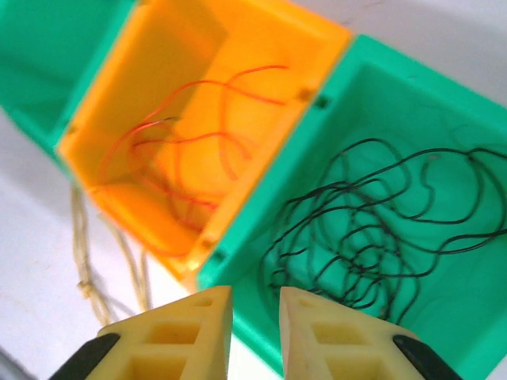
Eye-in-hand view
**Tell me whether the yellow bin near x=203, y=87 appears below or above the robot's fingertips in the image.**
above

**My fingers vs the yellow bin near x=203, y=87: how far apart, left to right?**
4.2 cm to the left

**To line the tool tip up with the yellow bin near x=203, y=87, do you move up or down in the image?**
up

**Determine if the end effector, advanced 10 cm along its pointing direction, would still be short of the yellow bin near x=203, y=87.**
yes

